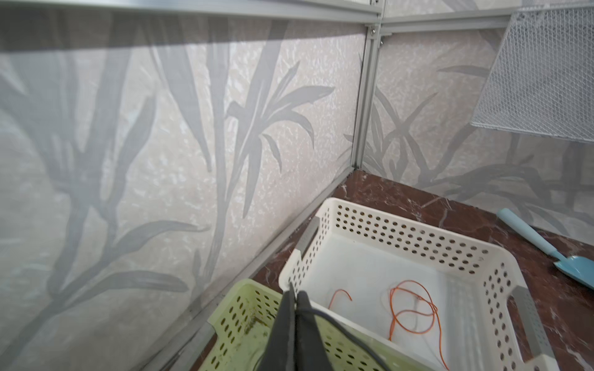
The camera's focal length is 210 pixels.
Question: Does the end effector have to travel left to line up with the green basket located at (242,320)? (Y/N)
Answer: Y

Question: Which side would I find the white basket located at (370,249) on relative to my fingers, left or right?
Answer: right

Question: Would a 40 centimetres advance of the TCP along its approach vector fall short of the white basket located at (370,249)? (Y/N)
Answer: N

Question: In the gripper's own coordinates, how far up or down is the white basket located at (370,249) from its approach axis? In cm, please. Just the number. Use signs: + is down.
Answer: 21.3

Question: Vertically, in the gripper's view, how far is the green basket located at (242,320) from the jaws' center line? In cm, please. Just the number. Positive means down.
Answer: 20.8

